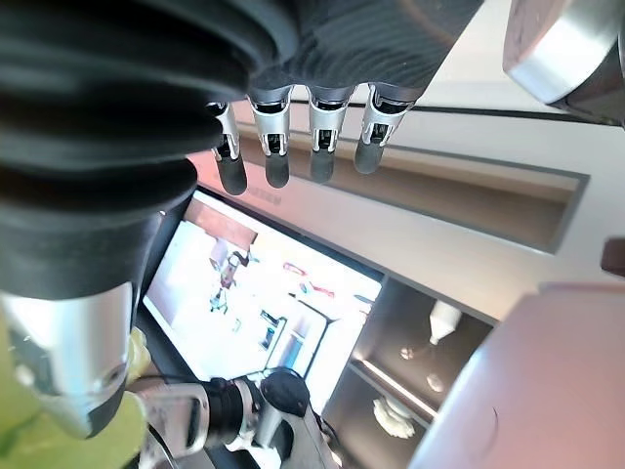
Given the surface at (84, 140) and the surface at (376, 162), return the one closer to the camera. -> the surface at (84, 140)
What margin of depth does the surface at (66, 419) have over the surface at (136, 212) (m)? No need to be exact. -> 0.03 m
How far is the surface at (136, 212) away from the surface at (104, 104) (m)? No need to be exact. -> 0.02 m
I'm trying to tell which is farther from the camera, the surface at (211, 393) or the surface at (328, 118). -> the surface at (211, 393)
